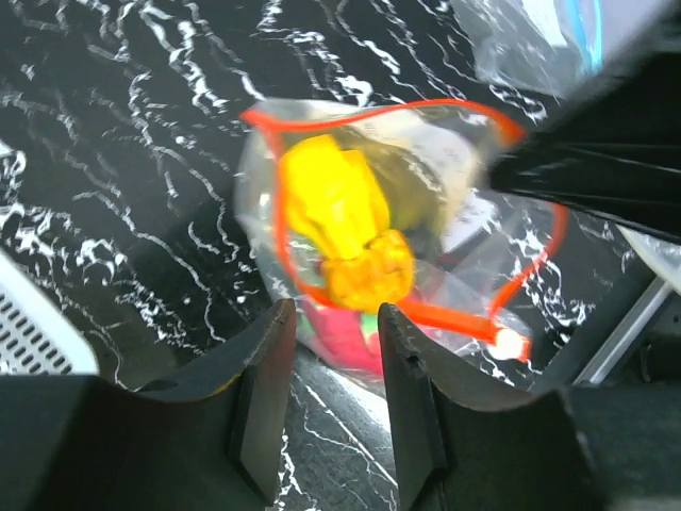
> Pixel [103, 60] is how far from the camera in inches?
16.6 inches
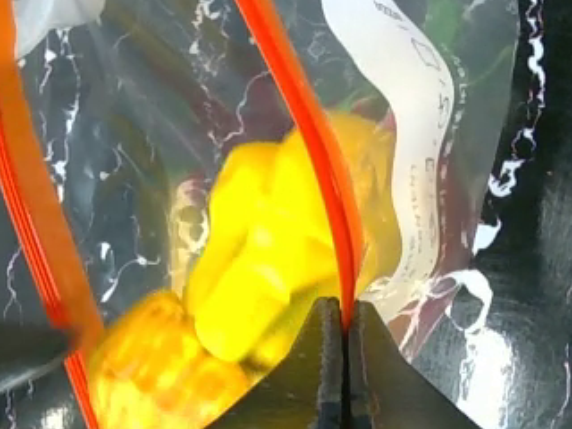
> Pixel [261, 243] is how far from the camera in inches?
6.6 inches
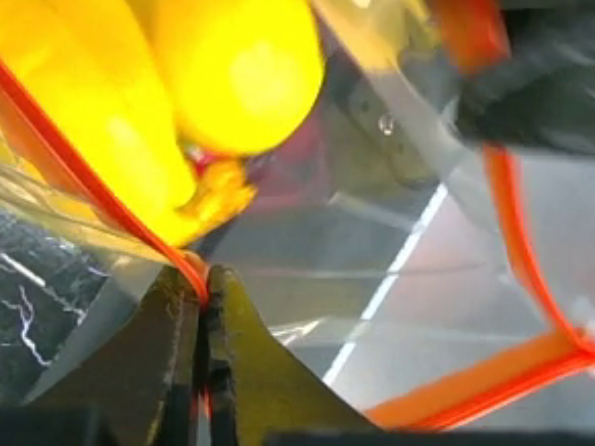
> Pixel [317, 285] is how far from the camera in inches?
18.8 inches
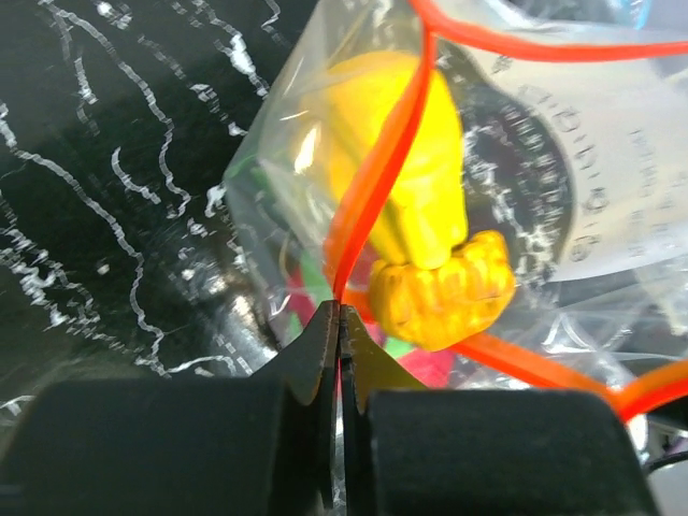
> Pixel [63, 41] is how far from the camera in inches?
9.8 inches
